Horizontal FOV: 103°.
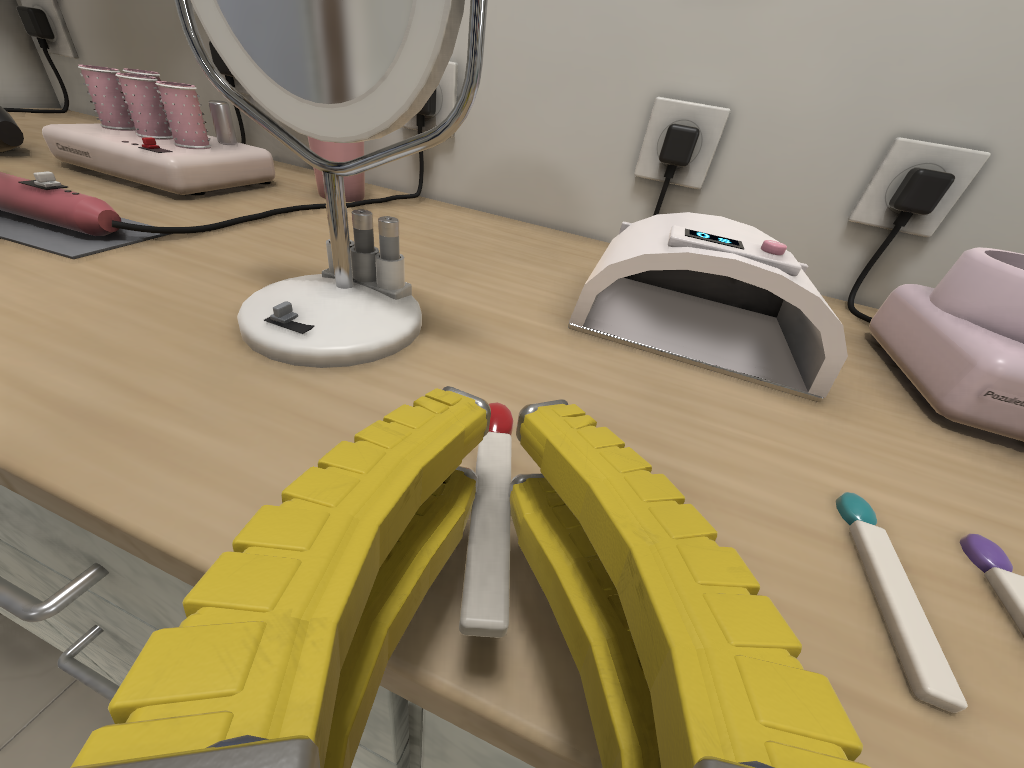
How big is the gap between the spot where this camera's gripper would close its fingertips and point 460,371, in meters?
0.139

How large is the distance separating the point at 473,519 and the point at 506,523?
0.038 ft

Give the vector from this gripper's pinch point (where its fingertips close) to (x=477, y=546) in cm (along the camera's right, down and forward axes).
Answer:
(-0.6, 2.7, -1.3)

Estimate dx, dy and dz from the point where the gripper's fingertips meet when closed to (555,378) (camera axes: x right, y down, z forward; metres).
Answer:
(0.035, -0.029, 0.141)

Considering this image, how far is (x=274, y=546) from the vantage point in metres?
0.070

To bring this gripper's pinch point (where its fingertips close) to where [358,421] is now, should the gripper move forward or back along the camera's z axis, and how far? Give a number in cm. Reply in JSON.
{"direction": "forward", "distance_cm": 8.0}

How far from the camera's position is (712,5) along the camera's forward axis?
1.395 feet

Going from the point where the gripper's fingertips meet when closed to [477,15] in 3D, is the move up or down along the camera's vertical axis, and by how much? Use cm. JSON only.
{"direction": "up", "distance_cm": 19.4}

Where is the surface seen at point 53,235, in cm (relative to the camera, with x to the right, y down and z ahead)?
(-38.9, -12.6, 34.7)

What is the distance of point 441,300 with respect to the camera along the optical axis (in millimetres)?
358

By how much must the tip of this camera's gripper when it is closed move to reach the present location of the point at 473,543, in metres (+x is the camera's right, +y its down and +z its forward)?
(-0.008, 0.027, -0.012)

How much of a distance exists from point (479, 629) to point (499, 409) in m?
0.094

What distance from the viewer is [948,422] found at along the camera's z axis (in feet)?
1.024

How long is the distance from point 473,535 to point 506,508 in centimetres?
1.6

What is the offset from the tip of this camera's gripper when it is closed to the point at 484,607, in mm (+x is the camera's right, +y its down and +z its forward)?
(-3, 39, -28)

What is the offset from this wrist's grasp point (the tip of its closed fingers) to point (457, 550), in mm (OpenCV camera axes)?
(-18, 45, 27)

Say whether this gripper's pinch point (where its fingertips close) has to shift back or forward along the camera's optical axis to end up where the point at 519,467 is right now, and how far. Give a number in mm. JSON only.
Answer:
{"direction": "forward", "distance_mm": 69}

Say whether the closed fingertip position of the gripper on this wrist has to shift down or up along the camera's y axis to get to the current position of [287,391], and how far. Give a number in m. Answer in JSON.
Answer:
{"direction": "up", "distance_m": 0.021}

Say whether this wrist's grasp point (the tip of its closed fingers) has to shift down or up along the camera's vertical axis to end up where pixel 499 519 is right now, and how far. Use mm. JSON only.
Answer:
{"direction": "down", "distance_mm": 22}

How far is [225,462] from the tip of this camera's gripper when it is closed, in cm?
13.7
